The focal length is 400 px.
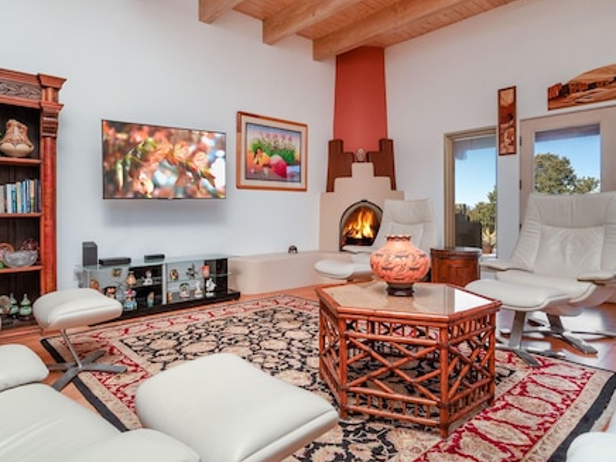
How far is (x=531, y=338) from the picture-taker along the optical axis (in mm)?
2917

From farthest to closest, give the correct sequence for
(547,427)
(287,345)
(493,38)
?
(493,38), (287,345), (547,427)

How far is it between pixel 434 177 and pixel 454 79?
1207 mm

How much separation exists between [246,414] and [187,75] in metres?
3.91

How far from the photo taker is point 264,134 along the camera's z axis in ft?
15.8

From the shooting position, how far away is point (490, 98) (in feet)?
14.8

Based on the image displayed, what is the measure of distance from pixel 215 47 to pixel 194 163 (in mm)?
1452

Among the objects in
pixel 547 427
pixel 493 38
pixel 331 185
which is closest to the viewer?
pixel 547 427

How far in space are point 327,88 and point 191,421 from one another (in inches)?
201

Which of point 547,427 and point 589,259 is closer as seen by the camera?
point 547,427

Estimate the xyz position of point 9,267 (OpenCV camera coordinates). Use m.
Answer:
(-2.25, 0.27, 2.95)

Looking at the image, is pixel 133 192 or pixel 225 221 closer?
pixel 133 192

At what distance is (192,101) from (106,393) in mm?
3109

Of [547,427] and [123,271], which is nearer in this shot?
[547,427]

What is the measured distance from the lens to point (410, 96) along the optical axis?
5244mm

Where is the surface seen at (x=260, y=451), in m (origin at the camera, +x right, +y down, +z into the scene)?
(-0.11, 0.52, 0.97)

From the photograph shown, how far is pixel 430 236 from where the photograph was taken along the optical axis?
4033 millimetres

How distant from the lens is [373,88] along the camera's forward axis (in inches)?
214

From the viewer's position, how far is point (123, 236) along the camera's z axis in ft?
12.4

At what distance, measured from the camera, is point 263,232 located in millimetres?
4887

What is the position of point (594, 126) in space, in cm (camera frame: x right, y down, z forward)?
(280, -103, 390)

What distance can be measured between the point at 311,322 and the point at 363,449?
5.50 feet

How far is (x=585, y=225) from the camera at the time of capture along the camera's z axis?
3.08m
